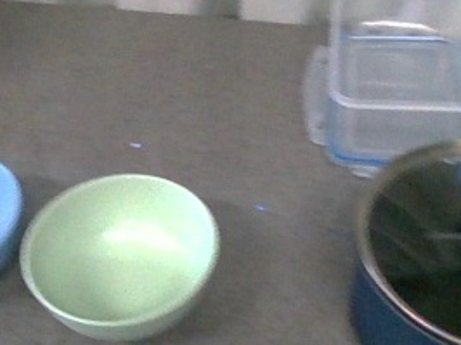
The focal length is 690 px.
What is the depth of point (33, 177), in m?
0.607
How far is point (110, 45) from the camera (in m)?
0.744
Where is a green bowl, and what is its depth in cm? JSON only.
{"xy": [120, 253], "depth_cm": 52.0}
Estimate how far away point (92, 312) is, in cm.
48.6
